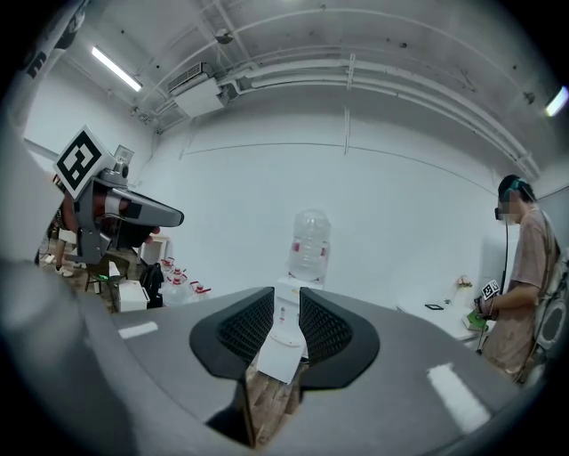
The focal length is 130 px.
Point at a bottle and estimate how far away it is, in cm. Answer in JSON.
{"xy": [308, 249], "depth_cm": 82.8}
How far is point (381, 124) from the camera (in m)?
1.096
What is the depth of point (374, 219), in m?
0.974
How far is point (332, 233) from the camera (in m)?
1.042
